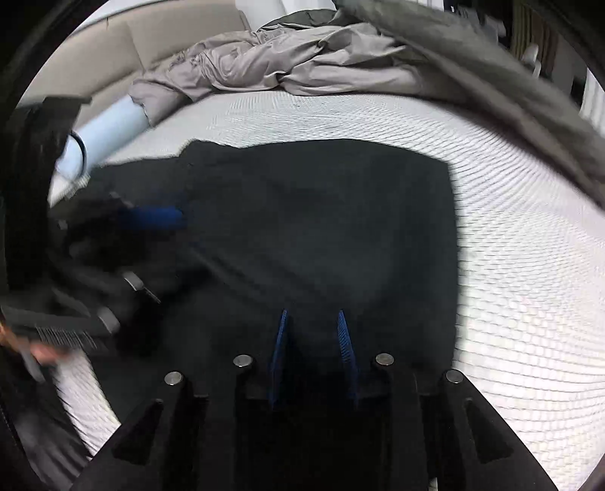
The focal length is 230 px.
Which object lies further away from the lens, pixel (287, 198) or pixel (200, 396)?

pixel (287, 198)

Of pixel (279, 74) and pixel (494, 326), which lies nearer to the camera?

pixel (494, 326)

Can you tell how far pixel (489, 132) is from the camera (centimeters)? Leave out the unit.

28.7

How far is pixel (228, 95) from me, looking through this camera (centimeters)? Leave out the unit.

55.3

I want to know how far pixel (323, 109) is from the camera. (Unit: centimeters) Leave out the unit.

34.2

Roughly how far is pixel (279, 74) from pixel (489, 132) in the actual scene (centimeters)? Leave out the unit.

50.4

